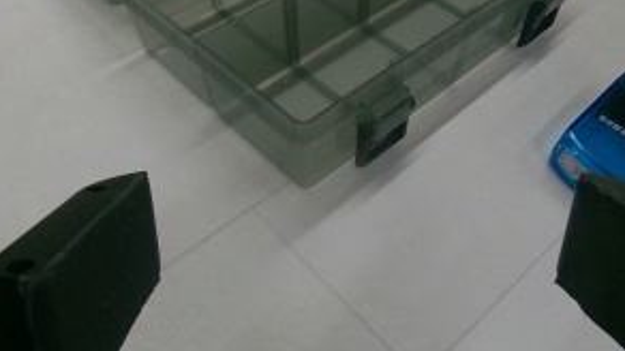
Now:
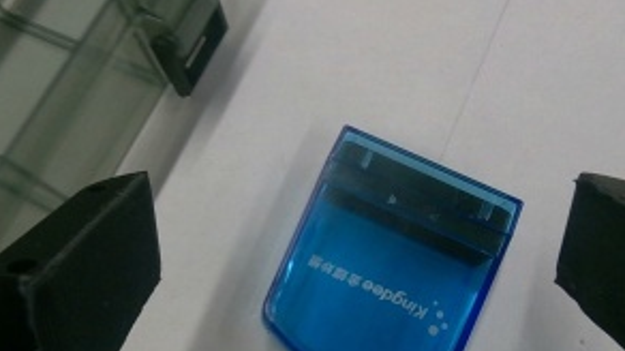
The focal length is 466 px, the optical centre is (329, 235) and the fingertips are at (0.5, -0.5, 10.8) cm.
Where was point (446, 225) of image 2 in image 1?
out of view
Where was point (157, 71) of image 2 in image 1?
[517, 26]
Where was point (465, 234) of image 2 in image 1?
out of view
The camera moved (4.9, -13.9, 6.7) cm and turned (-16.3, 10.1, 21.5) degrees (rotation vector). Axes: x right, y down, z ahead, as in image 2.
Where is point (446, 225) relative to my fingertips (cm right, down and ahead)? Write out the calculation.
Same point in image 1: out of view, so can't triangulate
Depth ≈ 11.7 cm
Right of the camera = (x - centre x) * depth / focal length = (446 - 329) * 11.7 / 466 = 2.9 cm
Down from the camera = (y - centre y) * depth / focal length = (225 - 235) * 11.7 / 466 = -0.3 cm
From the fingertips = (right, down, depth) - fingertips = (2.9, -0.3, 11.7) - (0.5, -0.5, 10.8) = (2.4, 0.2, 0.9) cm
Would the fingertips close on that exact spot? maybe
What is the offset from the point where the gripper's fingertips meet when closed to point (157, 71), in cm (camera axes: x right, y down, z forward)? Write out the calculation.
Same point in image 1: (517, 26)
Lens distortion: small
With the camera's turn undone = (517, 26) rotated by (16.3, -10.1, -21.5) degrees = (328, -198)
Shift in y = -198 - 71 = -269 px
Pixels from centre = -198 - 235 = -433 px
Depth = (focal length * move down - pixels from centre * move ahead) / shift = (466 * (-13.9) - (-433) * 6.7) / (-269) = (-6477.4 - (-2901.1)) / (-269) = -3576.3 / (-269) = 13.3 cm
Right of the camera = (x - centre x) * depth / focal length = (157 - 329) * 13.3 / 466 = -4.9 cm
Down from the camera = (y - centre y) * depth / focal length = (71 - 235) * 13.3 / 466 = -4.7 cm
From the fingertips = (right, down, depth) - fingertips = (-4.9, -4.7, 13.3) - (0.5, -0.5, 10.8) = (-5.4, -4.2, 2.5) cm
Would the fingertips close on that exact spot? no
